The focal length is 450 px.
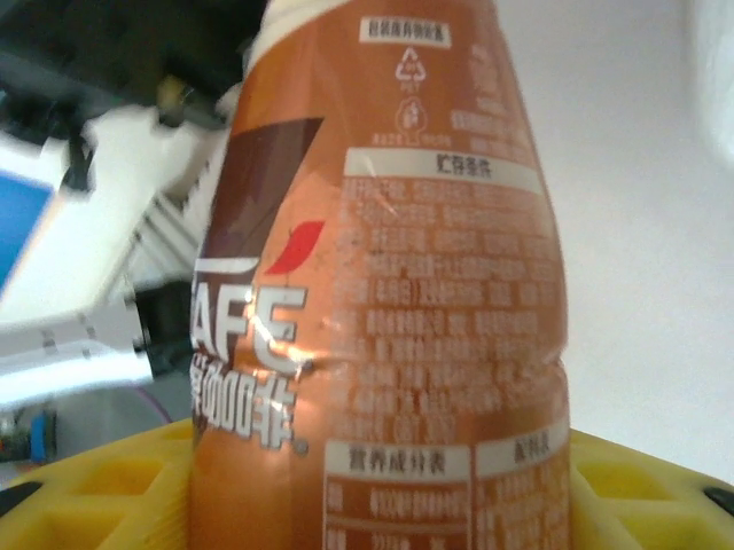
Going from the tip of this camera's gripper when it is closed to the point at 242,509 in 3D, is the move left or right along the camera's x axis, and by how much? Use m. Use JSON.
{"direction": "left", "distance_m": 0.018}

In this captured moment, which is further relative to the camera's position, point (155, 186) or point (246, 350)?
point (155, 186)

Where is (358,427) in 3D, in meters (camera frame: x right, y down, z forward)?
(-0.001, 0.019, 0.057)

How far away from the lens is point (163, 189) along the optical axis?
2.235 feet

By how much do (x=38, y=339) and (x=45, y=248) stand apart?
0.318 m

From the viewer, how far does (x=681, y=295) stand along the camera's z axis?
0.319m

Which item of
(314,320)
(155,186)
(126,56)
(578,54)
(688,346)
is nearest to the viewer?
(314,320)

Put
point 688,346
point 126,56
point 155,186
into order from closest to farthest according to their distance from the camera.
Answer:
point 126,56 → point 688,346 → point 155,186

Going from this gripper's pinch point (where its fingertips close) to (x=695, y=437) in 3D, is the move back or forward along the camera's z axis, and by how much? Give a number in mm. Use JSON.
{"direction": "forward", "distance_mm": 205}

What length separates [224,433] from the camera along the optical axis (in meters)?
0.064

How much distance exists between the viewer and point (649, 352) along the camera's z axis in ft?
1.056

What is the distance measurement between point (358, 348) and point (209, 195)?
609 millimetres

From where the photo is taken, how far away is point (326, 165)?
6.5cm

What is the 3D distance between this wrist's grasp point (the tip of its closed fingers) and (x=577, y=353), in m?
0.302

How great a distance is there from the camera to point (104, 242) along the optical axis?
2.169 ft

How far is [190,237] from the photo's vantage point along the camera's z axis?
61.9cm

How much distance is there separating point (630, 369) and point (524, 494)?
32.0 centimetres

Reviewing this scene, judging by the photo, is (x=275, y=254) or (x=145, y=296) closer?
(x=275, y=254)

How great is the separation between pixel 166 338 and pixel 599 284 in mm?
354

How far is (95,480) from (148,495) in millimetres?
13

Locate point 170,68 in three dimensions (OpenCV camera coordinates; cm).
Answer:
(-6.7, -7.1, 15.3)

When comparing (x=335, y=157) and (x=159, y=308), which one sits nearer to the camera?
(x=335, y=157)

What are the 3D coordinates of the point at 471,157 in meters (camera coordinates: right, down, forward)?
(0.016, -0.017, 0.067)

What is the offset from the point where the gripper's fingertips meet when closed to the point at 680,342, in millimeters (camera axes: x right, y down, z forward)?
(221, 14, 220)

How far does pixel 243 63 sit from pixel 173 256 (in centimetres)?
50.6

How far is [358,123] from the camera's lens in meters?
0.066

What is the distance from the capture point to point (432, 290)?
0.199ft
